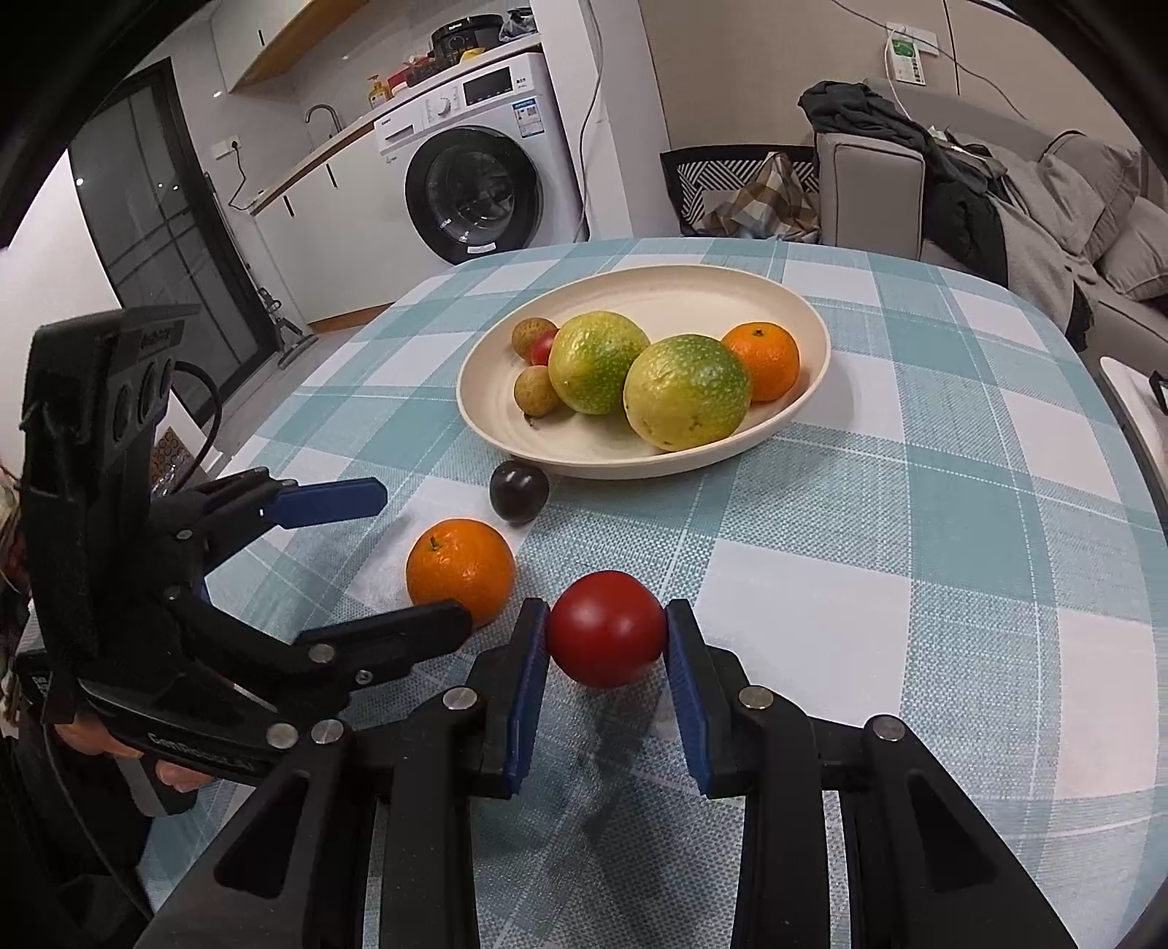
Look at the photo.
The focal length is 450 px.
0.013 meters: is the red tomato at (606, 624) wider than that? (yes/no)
yes
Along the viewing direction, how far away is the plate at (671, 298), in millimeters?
296
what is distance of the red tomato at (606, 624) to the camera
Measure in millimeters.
107
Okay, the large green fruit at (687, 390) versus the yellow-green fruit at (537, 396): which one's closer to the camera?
large green fruit
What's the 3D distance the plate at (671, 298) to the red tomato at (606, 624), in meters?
0.264
